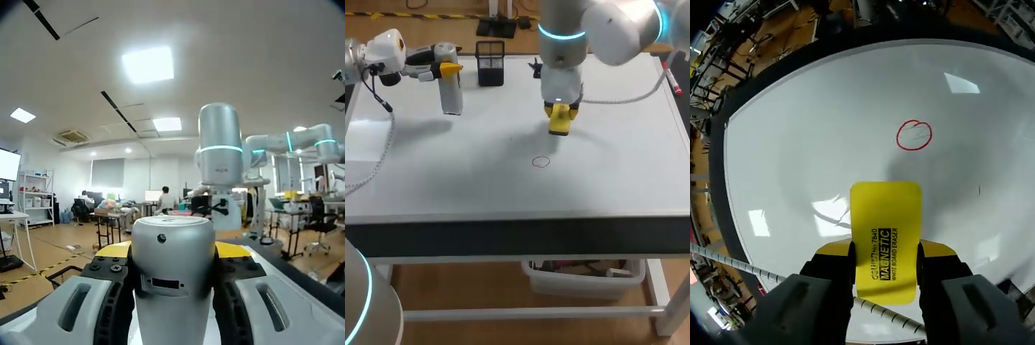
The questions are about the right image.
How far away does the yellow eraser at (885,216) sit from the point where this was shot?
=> about 9.1 centimetres
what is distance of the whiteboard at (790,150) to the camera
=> about 19.3 centimetres
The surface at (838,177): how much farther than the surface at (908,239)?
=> about 9.3 centimetres
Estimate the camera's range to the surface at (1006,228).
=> about 13.5 centimetres
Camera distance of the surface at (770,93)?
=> about 20.5 centimetres
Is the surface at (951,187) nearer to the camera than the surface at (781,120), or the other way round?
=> the surface at (951,187)
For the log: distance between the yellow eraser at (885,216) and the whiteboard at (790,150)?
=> about 16.5 centimetres
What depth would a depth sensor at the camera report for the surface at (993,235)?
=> about 14.1 centimetres
